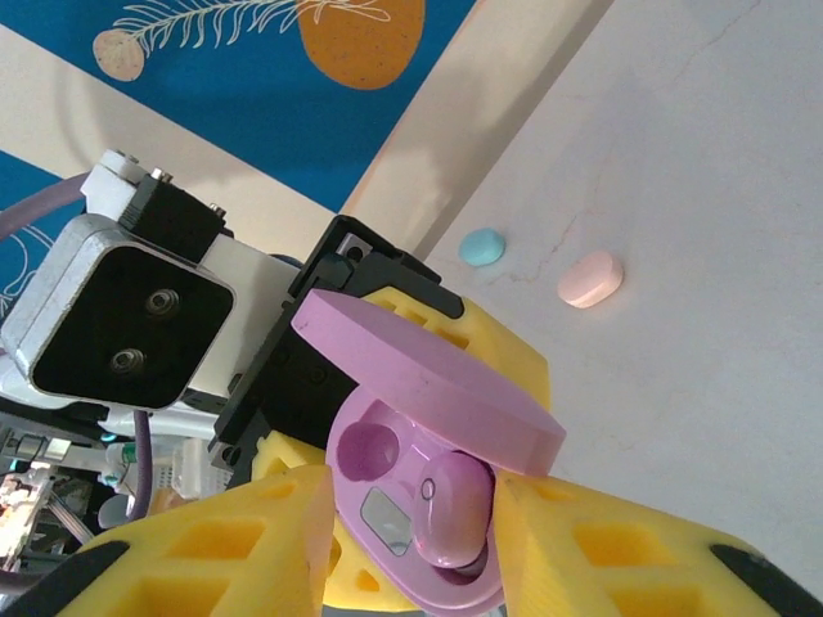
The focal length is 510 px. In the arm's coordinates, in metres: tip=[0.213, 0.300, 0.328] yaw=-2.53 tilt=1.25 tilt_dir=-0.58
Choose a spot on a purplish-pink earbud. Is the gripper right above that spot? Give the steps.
Purplish-pink earbud: at (453, 508)
Going straight down, the gripper lands at: (428, 492)
Offset right in the picture ≈ 0.005 m
Offset up in the picture ≈ -0.003 m
Picture right, in the arm's axes = (cos(yaw), sin(yaw)) = (cos(-2.53), sin(-2.53)) = (-0.819, -0.574)
Picture up, in the arm's axes = (-sin(yaw), cos(yaw)) = (0.574, -0.819)
Move = offset right * picture right + offset up * picture up = 0.005 * (-0.819, -0.574) + (-0.003) * (0.574, -0.819) = (-0.006, 0.000) m
Goal = tip + move = (0.213, 0.300) + (-0.006, 0.000) = (0.207, 0.300) m
Length of the move = sqrt((-0.006)^2 + 0.000^2) = 0.006 m
Lined up (within 0.02 m)? 0.006 < 0.02, so yes
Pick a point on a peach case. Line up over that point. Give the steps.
Peach case: at (592, 278)
Going straight down, the gripper lands at: (428, 492)
Offset right in the picture ≈ -0.085 m, ignoring height (the point only appears right of the landing spot because of the viewpoint)
Offset up in the picture ≈ 0.258 m
Picture right, in the arm's axes = (cos(yaw), sin(yaw)) = (cos(-2.53), sin(-2.53)) = (-0.819, -0.574)
Picture up, in the arm's axes = (-sin(yaw), cos(yaw)) = (0.574, -0.819)
Move = offset right * picture right + offset up * picture up = -0.085 * (-0.819, -0.574) + 0.258 * (0.574, -0.819) = (0.218, -0.163) m
Goal = tip + move = (0.213, 0.300) + (0.218, -0.163) = (0.431, 0.137) m
Length of the move = sqrt(0.218^2 + (-0.163)^2) = 0.272 m
Lined up before moving (within 0.02 m)? 0.272 >= 0.02, so no
